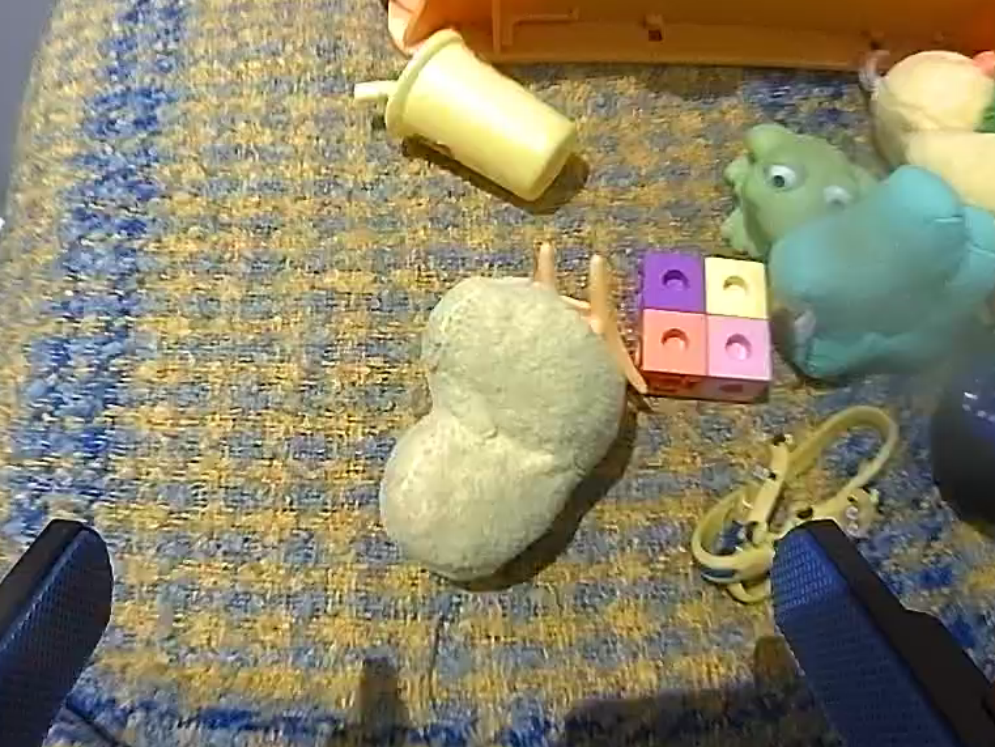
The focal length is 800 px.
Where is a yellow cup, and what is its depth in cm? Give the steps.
Pixel: (484, 113)
Opposite edges: (439, 155), (500, 73)
Size in the image = sqrt((500 - 439)^2 + (155 - 73)^2) = 102 px
Physical size ≈ 3.2 cm
Distance from the camera = focal length * physical size / size in the image = 800 * 3.2 / 102 = 25.1 cm
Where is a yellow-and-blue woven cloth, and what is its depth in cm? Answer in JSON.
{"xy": [255, 224], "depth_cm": 26.0}
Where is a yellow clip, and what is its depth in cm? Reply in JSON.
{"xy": [785, 499], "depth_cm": 21.1}
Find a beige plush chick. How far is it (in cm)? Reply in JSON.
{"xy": [504, 427], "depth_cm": 19.7}
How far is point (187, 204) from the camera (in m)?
0.266
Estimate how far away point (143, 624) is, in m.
0.210
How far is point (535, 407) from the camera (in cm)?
19.6
